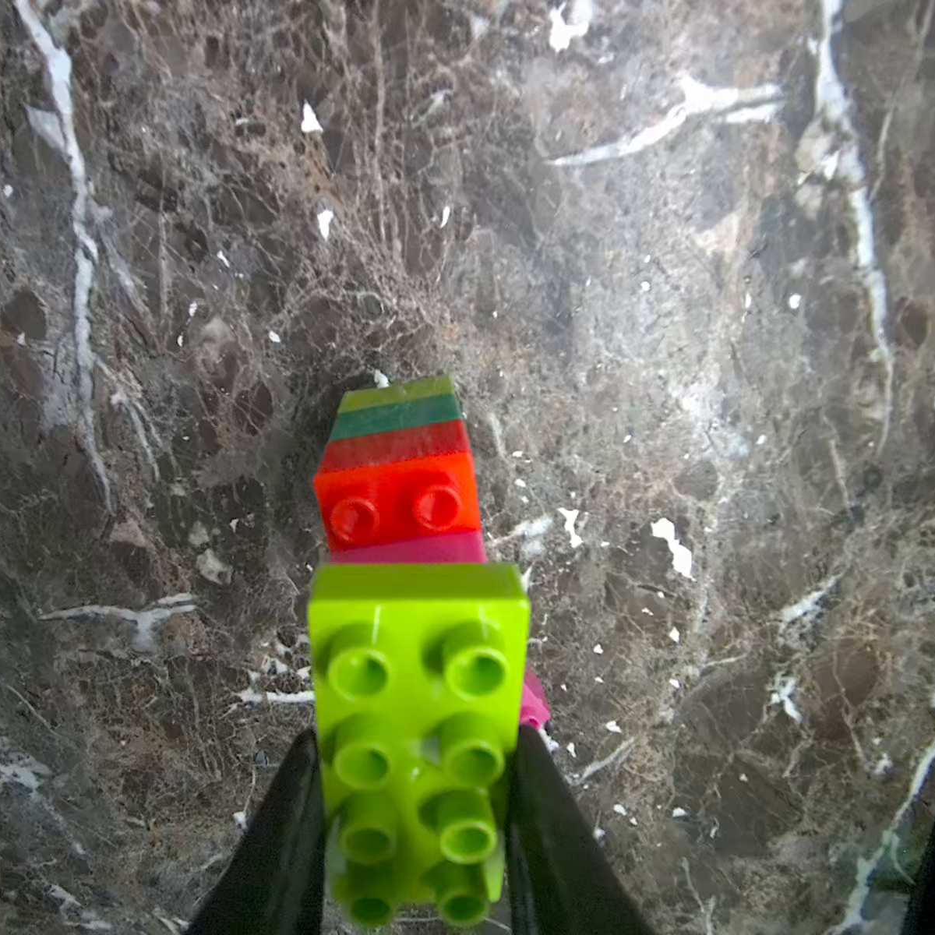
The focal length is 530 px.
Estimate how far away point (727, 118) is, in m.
0.17
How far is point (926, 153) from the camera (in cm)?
16.8
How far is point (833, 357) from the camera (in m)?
0.19
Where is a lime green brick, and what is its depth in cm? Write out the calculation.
Pixel: (414, 631)
Edges: (319, 745), (515, 744)
Size in pixels = √((515 − 319)² + (745 − 744)²) = 196 px
Actual size ≈ 2.9 cm
Depth = focal length × actual size ÷ size in pixels = 530 × 2.9 ÷ 196 = 7.8 cm
